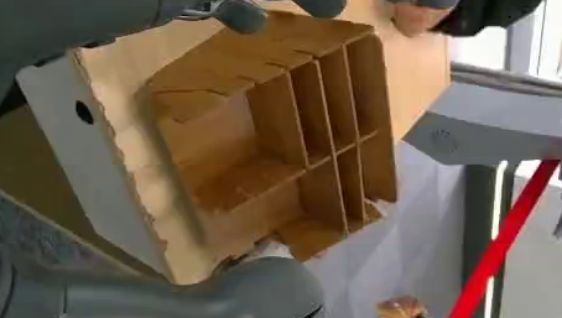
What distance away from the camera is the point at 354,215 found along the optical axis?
0.541 m

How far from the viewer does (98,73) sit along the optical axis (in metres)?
0.379

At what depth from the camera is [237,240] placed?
522 millimetres

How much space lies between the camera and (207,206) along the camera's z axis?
44.3 cm
